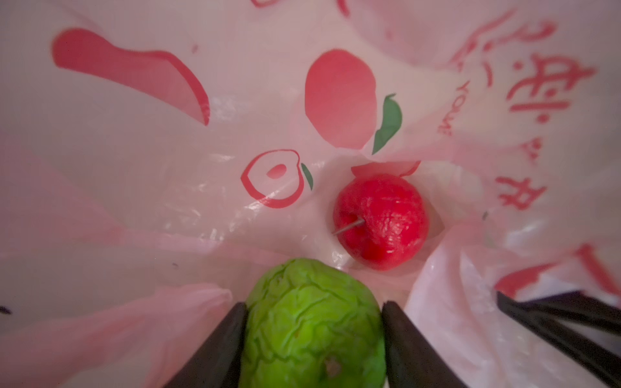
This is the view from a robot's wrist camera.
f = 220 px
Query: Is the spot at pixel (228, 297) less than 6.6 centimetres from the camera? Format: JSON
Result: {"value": false}
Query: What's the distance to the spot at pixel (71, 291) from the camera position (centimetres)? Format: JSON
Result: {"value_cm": 14.1}
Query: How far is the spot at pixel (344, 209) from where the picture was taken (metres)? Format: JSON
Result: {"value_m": 0.150}
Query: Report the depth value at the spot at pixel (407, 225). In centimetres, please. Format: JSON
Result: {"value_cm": 13.6}
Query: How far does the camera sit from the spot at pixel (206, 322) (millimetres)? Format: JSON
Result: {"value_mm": 141}
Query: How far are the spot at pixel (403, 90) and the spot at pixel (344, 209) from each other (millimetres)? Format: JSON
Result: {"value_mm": 148}
